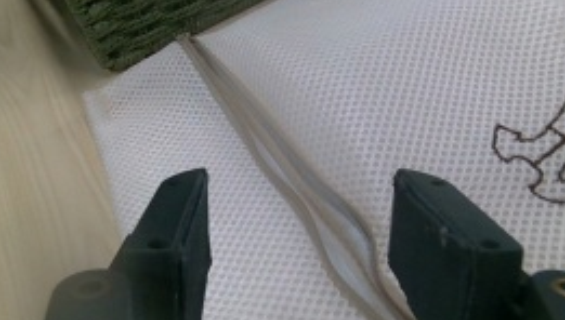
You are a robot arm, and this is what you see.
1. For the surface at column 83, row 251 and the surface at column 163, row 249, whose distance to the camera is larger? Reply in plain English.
Depth comparison of the surface at column 83, row 251 and the surface at column 163, row 249: the farther is the surface at column 83, row 251.
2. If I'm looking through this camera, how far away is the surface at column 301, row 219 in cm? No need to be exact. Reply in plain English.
The surface at column 301, row 219 sits 21 cm from the camera.
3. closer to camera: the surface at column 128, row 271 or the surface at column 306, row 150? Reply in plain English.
Comparing the surface at column 128, row 271 with the surface at column 306, row 150, the nearer to the camera is the surface at column 128, row 271.
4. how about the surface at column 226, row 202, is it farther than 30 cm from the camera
No.
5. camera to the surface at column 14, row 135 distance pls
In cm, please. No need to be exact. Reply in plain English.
The range from the camera to the surface at column 14, row 135 is 29 cm.
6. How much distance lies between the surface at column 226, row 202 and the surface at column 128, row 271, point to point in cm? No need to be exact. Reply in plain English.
As the crow flies, the surface at column 226, row 202 to the surface at column 128, row 271 is 15 cm.
